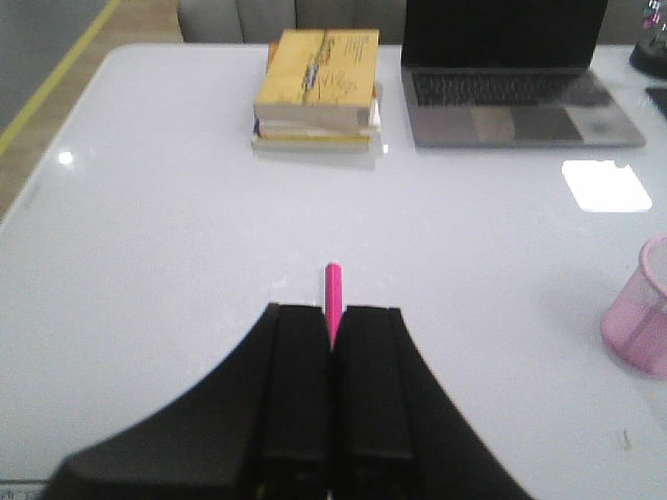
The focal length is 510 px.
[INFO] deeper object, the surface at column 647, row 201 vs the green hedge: Not in view.
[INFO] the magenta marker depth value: 0.478 m.
